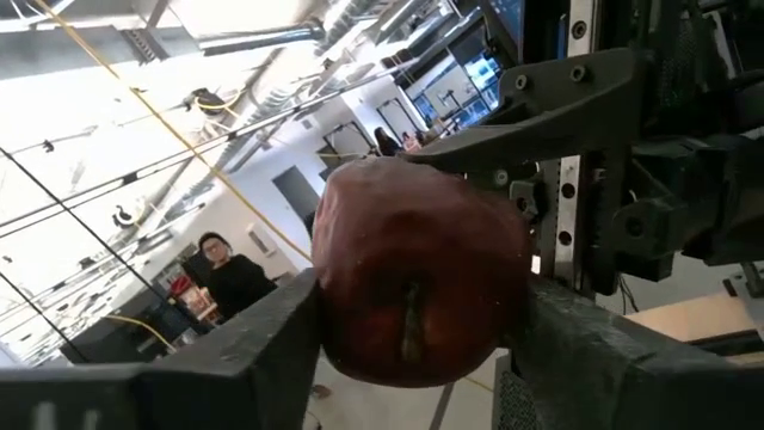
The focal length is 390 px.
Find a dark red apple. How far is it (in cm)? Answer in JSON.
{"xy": [423, 240], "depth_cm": 8.5}
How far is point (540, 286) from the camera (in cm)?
9.1
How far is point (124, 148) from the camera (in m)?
3.983
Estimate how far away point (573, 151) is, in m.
0.131
